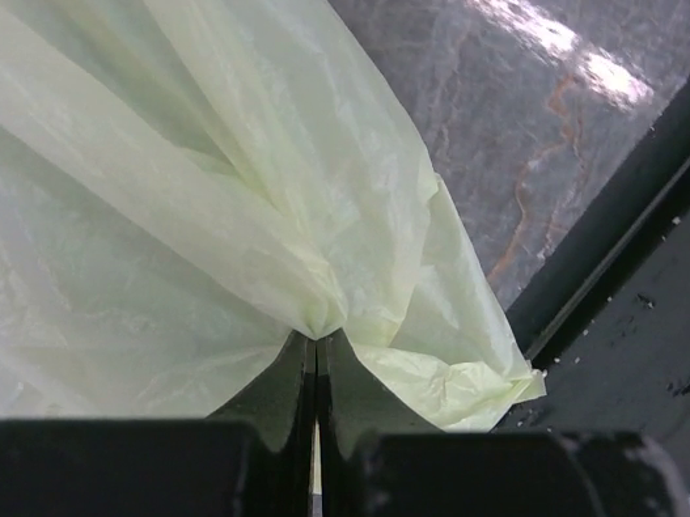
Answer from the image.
depth reading for the surface at [68, 253]:
18.1cm
the surface at [183, 342] camera distance:
19.0cm
d(the surface at [87, 193], the surface at [68, 253]):
2.5cm
depth to the surface at [110, 80]:
16.6cm
the surface at [634, 402] vs the surface at [485, 350] closest:
the surface at [485, 350]
the surface at [367, 393] depth from viewpoint:
9.2cm
